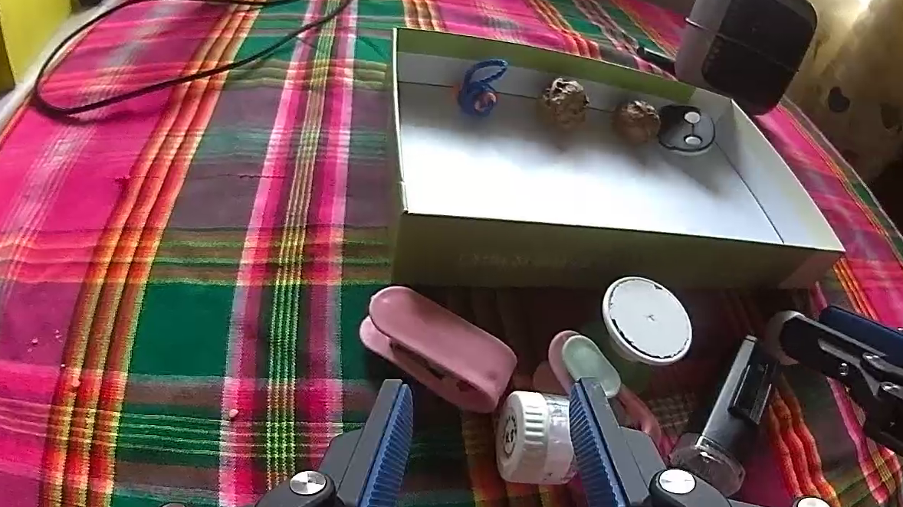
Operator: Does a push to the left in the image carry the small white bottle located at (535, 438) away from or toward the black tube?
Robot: away from
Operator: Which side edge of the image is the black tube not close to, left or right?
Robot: left
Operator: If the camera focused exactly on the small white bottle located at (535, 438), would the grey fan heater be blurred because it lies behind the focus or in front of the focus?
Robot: behind the focus
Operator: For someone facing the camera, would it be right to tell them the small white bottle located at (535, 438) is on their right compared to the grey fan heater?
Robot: yes
